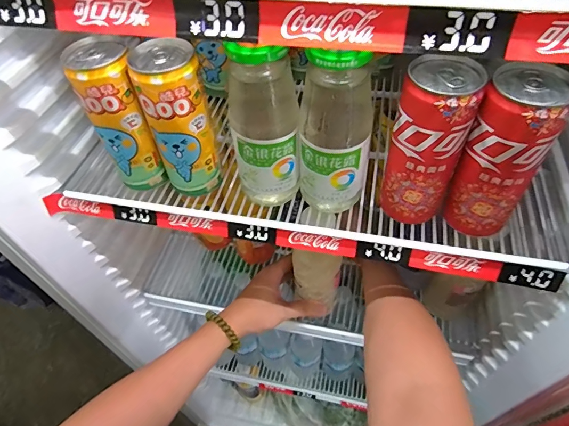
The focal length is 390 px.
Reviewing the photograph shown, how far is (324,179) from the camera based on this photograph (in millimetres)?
349

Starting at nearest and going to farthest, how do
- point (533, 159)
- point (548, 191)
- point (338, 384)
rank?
point (533, 159)
point (548, 191)
point (338, 384)

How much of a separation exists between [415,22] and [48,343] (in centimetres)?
195.9

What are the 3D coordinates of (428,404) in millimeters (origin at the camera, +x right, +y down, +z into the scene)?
(111, 147, 300)

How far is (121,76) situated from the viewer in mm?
323

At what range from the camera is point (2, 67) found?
1.131 ft

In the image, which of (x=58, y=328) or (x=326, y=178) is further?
(x=58, y=328)

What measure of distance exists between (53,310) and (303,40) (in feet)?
6.411

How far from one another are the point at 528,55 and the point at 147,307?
630 millimetres

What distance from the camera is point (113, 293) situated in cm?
56.2

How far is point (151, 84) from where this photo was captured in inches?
12.11

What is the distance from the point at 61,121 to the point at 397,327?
408mm

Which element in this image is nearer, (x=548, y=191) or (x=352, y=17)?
(x=352, y=17)

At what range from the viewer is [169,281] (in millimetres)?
689

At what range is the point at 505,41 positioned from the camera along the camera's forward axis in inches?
7.53

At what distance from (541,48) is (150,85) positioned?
25.9 centimetres

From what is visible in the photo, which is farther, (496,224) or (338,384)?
(338,384)

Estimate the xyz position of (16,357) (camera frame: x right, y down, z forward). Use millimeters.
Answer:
(-1134, 613, 1657)

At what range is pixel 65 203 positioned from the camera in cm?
42.2

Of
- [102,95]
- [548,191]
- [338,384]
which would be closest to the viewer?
[102,95]

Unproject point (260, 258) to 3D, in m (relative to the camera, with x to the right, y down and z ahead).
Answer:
(-0.040, 0.075, 0.640)

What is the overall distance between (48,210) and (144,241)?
19.3cm

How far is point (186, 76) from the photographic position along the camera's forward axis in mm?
313
